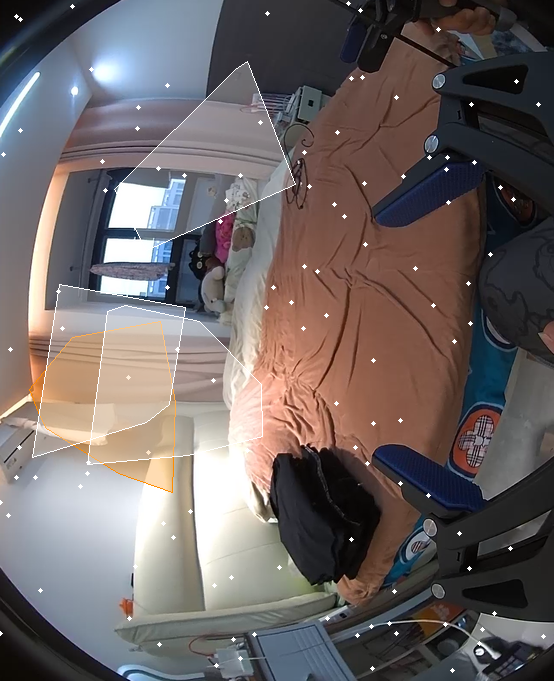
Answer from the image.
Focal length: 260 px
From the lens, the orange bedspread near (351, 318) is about 590 millimeters away.
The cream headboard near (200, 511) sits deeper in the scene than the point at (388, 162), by 471 millimeters.
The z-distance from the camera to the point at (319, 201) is 782 millimeters.
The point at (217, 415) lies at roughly 1809 millimeters from the camera.
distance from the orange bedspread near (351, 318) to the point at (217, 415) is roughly 1476 millimeters
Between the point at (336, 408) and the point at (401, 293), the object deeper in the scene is the point at (336, 408).
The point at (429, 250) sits 352 millimeters from the camera.
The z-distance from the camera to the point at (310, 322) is 807 millimeters.
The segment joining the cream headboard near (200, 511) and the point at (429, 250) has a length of 1177 millimeters.
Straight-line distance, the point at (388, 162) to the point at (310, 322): 511 millimeters.
